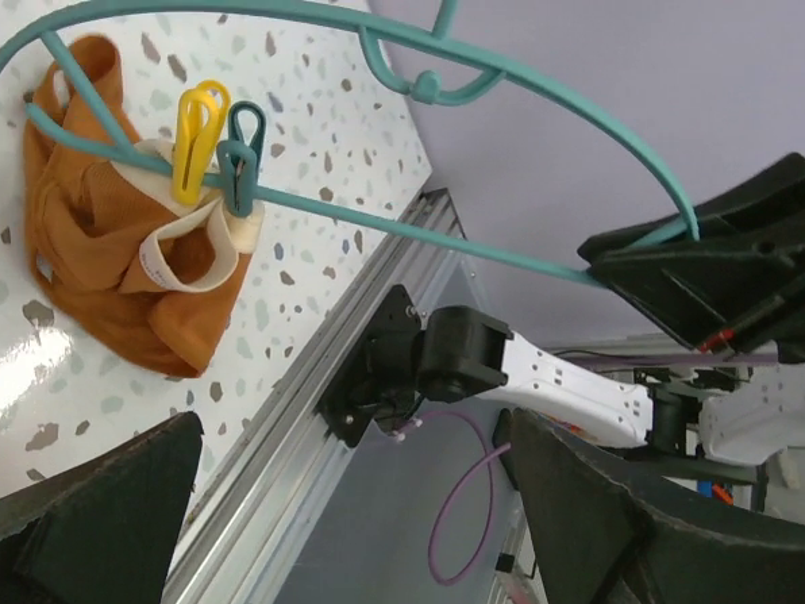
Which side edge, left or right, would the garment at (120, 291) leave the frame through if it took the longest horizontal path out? right
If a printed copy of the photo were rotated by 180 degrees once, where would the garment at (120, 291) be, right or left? right
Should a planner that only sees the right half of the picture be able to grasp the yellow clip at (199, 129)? no
